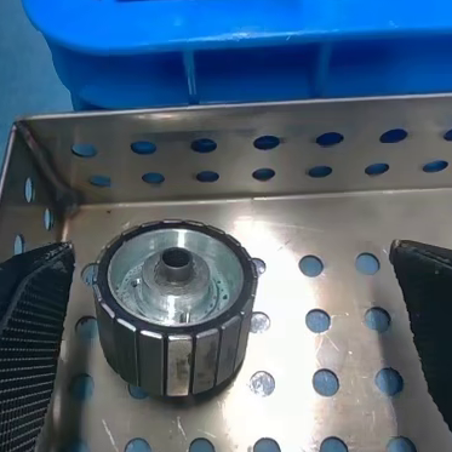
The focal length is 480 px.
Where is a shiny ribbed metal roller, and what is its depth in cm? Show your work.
Pixel: (175, 289)
Edge pixels: (175, 221), (175, 395)
Size in the image = 395 - 221 = 174 px
Real size: about 3.8 cm
Distance = focal length * real size / size in the image = 480 * 3.8 / 174 = 10.5 cm
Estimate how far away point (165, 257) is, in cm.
10.1
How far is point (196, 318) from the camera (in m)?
0.096
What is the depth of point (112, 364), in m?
0.106
